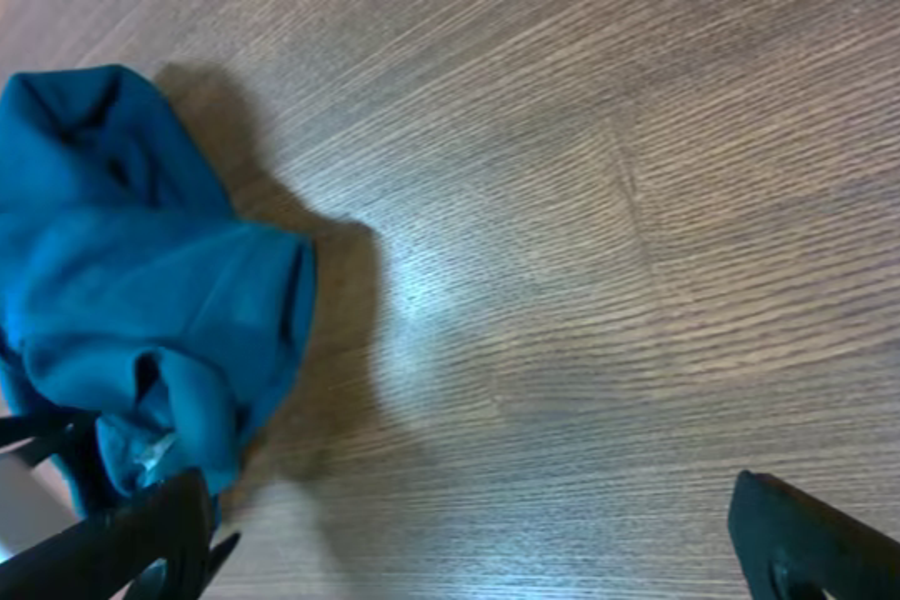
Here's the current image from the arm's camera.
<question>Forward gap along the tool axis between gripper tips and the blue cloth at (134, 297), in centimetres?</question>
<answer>14.1 cm</answer>
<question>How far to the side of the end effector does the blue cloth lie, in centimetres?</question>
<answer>Left 15.4 cm</answer>
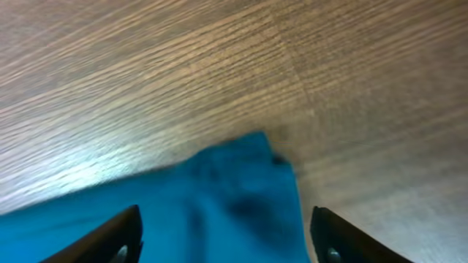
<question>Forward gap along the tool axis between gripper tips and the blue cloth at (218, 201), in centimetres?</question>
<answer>3.2 cm</answer>
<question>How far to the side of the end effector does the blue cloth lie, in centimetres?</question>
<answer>Left 0.8 cm</answer>
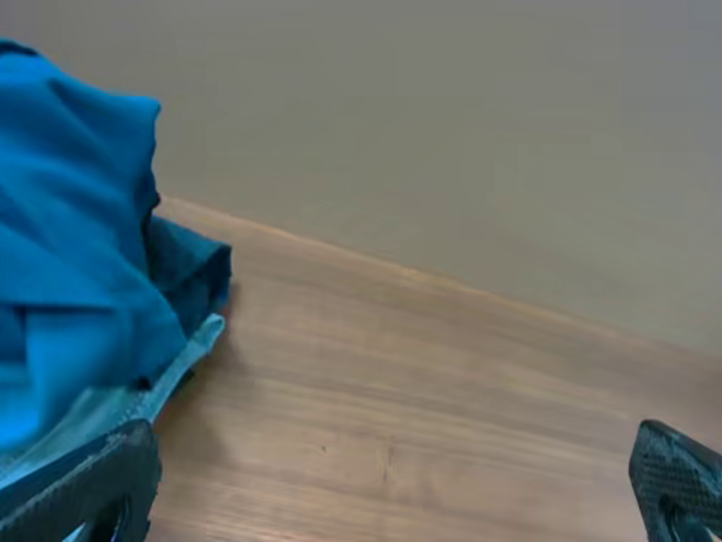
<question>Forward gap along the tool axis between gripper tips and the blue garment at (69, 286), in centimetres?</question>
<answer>12.3 cm</answer>
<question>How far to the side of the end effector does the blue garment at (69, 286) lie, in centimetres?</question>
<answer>Left 14.9 cm</answer>
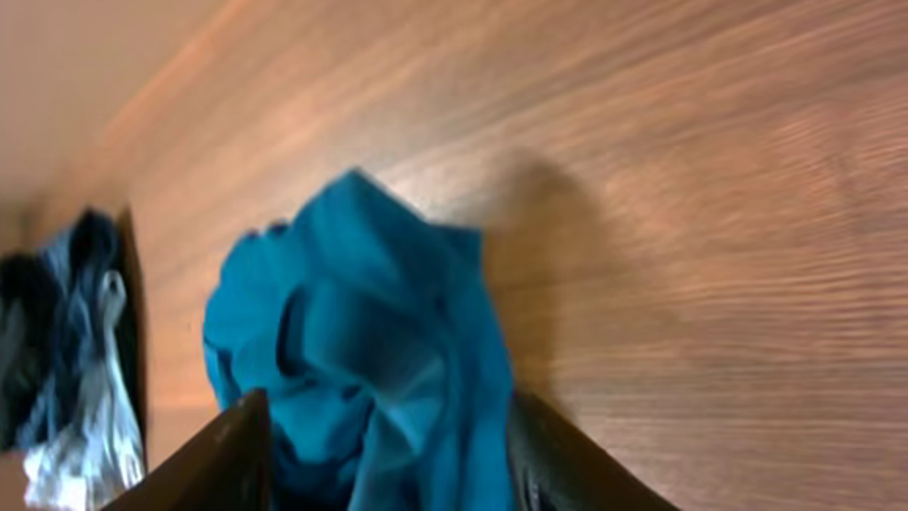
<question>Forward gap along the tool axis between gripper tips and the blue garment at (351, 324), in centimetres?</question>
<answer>11.6 cm</answer>
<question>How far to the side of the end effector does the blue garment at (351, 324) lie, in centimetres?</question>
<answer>Left 2.3 cm</answer>
